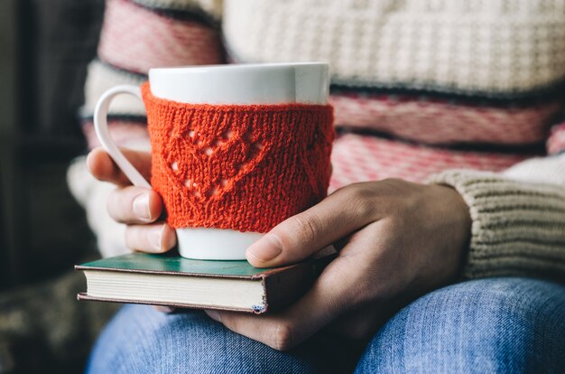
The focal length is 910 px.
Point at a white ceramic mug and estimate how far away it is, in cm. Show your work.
Position in the image: (218, 93)
Endpoints: (179, 250), (263, 64)
Apparent size = sqrt((263 - 179)^2 + (250 - 64)^2) = 204 px
Physical size ≈ 10.4 cm
Depth = focal length * physical size / apparent size = 910 * 10.4 / 204 = 46.4 cm
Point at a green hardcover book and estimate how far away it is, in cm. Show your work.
Position in the image: (198, 281)
Endpoints: (75, 268), (311, 283)
Apparent size = sqrt((311 - 75)^2 + (283 - 268)^2) = 236 px
Physical size ≈ 11.8 cm
Depth = focal length * physical size / apparent size = 910 * 11.8 / 236 = 45.5 cm
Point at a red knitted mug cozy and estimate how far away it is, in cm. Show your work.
Position in the image: (237, 161)
Endpoints: (152, 159), (329, 163)
Apparent size = sqrt((329 - 152)^2 + (163 - 159)^2) = 177 px
Physical size ≈ 9.0 cm
Depth = focal length * physical size / apparent size = 910 * 9.0 / 177 = 46.3 cm
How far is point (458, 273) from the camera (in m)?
0.53
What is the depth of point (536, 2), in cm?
61.6
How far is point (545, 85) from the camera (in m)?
0.63
